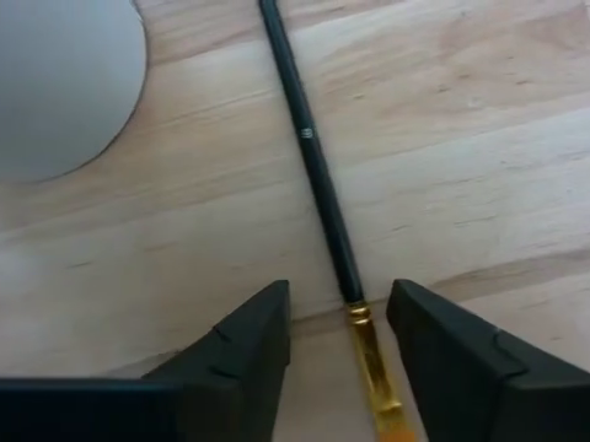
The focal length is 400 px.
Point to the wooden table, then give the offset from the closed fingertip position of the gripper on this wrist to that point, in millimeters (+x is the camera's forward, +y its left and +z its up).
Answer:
(503, 147), offset (5, -47, 42)

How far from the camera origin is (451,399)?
0.245 feet

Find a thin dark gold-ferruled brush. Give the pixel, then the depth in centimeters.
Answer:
(312, 160), 11.9 centimeters

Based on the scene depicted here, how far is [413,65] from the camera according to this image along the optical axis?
12.0 cm

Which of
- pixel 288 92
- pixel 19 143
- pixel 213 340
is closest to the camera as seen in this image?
pixel 213 340

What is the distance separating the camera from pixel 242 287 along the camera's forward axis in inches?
4.76

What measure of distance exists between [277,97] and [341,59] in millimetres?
23

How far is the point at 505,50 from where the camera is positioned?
11.6 centimetres

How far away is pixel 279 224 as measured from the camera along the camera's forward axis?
0.397 feet

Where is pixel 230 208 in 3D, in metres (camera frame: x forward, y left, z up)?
(0.123, 0.020, 0.004)

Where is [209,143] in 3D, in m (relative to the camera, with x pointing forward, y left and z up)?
(0.126, 0.027, 0.024)

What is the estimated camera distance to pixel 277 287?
3.92 inches

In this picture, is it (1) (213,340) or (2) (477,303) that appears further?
(2) (477,303)

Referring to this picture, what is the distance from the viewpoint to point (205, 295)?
12.2 centimetres

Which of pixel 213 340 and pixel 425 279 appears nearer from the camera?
pixel 213 340

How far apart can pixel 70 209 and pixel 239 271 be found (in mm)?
59

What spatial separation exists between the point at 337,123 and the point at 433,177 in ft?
0.108

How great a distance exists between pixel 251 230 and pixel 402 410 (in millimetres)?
68

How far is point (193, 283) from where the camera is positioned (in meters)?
0.123
